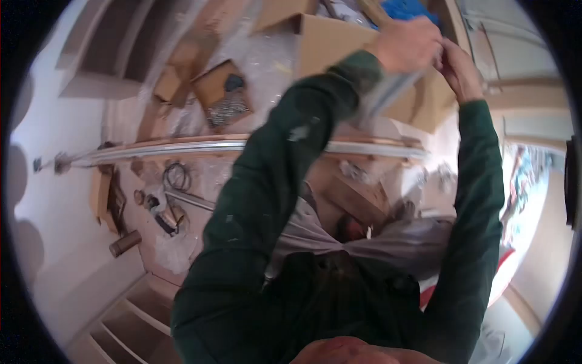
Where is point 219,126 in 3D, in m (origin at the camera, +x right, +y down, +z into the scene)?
(-0.272, -0.209, 0.626)

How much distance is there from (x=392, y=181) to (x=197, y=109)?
30.59 inches

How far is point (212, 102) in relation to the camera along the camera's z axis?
0.604 metres

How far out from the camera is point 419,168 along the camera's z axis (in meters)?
0.583

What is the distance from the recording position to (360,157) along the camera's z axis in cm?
58.1

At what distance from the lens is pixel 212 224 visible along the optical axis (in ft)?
0.646

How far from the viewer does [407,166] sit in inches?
23.13

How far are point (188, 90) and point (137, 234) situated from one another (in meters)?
0.871

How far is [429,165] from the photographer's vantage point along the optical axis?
578 mm

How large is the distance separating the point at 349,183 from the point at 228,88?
55.6cm

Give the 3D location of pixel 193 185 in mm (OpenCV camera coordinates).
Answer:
(-421, 12, 712)

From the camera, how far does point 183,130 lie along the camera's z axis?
0.624 metres

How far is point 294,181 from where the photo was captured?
24.7cm

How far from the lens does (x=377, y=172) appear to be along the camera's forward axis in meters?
0.603

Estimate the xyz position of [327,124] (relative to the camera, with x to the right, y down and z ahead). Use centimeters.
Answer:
(4.6, -7.9, 24.4)
